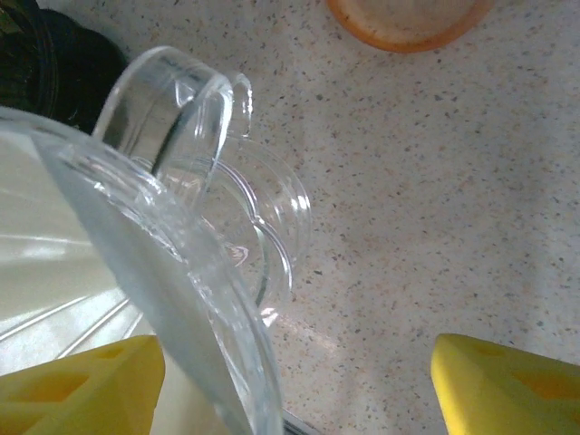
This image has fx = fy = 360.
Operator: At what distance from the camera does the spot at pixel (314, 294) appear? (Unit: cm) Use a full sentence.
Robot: From where the picture was taken, the spot at pixel (314, 294) is about 23.6 centimetres away.
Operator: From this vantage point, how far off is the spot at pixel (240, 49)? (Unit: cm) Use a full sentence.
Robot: The distance between the lens and the spot at pixel (240, 49) is 21.5 centimetres.
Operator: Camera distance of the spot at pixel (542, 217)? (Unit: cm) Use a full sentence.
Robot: From the viewpoint of this photo, the spot at pixel (542, 217) is 21.9 centimetres away.
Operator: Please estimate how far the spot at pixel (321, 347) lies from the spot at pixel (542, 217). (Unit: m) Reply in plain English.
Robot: Straight-line distance, the spot at pixel (321, 347) to the spot at pixel (542, 217): 0.164 metres.
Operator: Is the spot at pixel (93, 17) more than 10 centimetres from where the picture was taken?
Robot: yep
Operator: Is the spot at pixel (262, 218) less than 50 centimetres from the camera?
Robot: yep
